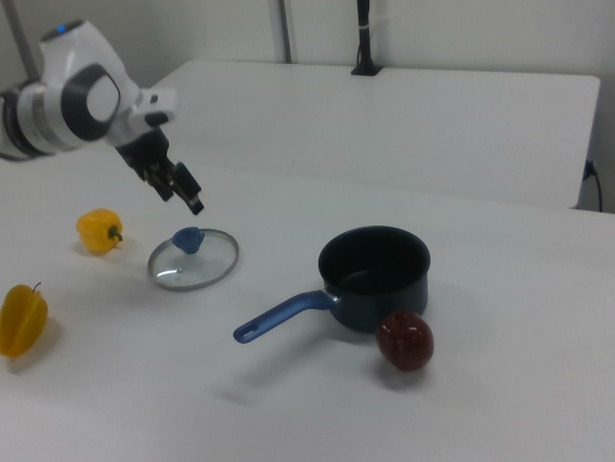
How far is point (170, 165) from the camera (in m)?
1.016
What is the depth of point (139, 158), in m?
0.998
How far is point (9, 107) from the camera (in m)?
0.869
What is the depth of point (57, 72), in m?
0.854
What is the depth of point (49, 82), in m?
0.852
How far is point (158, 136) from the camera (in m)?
1.004
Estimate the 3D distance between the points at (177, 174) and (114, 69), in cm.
18.0
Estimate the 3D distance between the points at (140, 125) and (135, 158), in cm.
6.3
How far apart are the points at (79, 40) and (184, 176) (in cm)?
25.1
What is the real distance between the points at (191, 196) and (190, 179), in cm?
2.8
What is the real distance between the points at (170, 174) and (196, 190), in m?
0.052
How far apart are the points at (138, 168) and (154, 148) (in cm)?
4.3
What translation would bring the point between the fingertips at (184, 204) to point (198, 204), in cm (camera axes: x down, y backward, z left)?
0.0, 5.1, -2.9
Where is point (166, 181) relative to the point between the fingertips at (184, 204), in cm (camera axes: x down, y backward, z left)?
-3.5, 7.2, 2.0
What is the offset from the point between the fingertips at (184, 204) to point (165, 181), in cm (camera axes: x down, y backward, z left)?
-3.5, 7.2, 2.1
